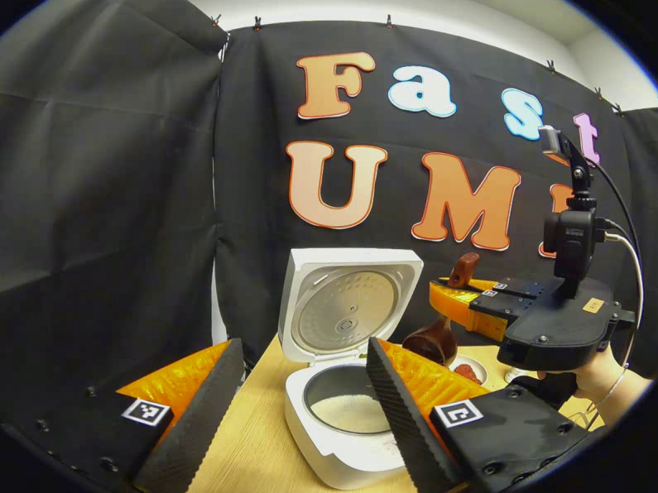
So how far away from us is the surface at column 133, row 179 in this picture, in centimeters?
51 centimeters or so.
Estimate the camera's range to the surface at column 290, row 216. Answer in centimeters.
Roughly 87 centimeters from the viewpoint.
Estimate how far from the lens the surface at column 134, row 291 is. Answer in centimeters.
I'd say 54 centimeters.
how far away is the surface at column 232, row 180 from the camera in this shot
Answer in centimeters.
Close to 85 centimeters.
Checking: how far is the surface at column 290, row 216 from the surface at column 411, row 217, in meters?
That's roughly 0.39 meters.
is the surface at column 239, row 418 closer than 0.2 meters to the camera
No
